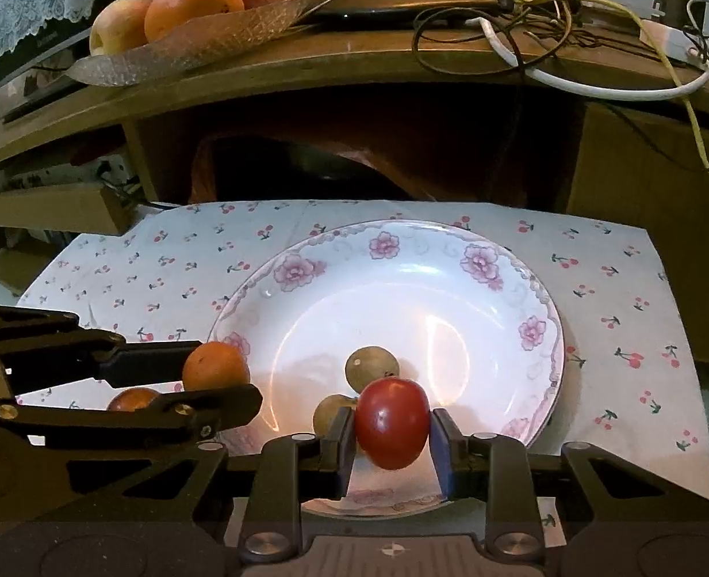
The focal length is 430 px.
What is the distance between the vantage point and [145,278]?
33.1 cm

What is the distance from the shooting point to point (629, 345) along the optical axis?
0.208 m

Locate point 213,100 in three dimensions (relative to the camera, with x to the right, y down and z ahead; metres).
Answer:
(-0.116, -0.151, 0.308)

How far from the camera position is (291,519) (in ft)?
0.204

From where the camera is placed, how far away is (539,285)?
8.17 inches

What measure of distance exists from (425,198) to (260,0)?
0.238 m

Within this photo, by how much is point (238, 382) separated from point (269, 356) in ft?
0.205

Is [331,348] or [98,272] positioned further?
[98,272]

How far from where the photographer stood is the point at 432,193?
0.367m

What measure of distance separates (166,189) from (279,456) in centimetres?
40.7

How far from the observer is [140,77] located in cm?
29.8

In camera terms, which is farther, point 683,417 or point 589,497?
point 683,417

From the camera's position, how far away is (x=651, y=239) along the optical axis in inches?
11.12

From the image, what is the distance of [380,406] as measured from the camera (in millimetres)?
135

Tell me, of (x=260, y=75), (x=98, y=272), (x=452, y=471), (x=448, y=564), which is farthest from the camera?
(x=98, y=272)

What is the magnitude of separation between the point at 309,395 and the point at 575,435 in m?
0.138

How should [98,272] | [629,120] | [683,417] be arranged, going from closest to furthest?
1. [683,417]
2. [629,120]
3. [98,272]

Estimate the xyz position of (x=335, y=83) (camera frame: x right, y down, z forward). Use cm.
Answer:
(-1.6, -14.7, 28.2)

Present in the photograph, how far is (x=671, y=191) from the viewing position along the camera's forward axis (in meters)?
0.250

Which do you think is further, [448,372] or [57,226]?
[57,226]

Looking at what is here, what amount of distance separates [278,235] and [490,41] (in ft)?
0.709

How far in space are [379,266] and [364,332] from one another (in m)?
0.048

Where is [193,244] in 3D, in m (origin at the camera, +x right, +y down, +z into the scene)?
(-0.141, -0.039, 0.355)
